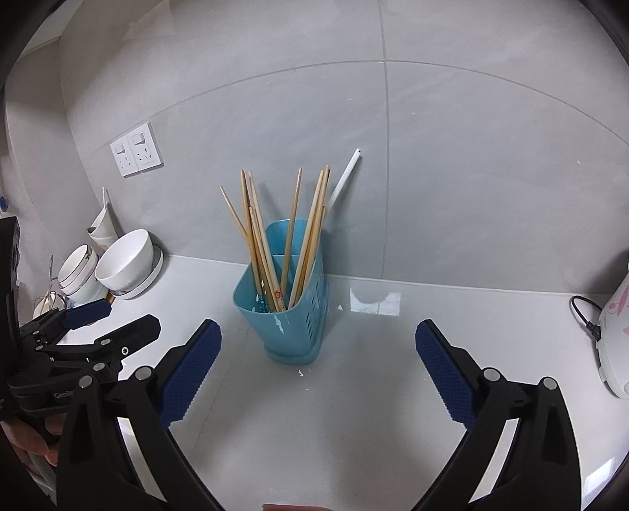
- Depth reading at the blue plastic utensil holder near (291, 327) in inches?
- Roughly 10 inches from the viewpoint.
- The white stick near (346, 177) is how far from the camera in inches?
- Maybe 11 inches.
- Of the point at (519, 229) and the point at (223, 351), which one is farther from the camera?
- Farther: the point at (223, 351)
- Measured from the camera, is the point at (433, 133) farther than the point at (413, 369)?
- No.
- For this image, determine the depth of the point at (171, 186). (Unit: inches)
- About 15 inches.
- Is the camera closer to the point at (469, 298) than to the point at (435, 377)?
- No.
